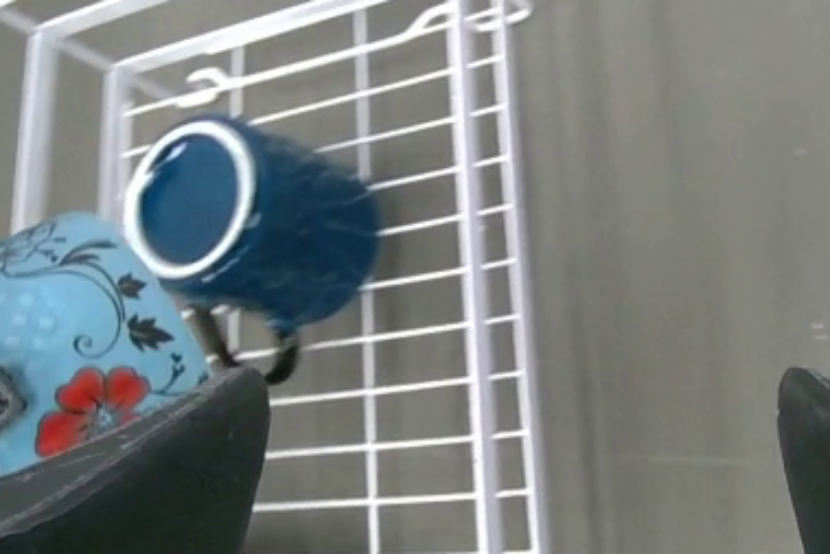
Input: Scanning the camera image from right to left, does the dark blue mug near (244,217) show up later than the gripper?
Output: yes
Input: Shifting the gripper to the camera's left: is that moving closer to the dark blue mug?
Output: yes
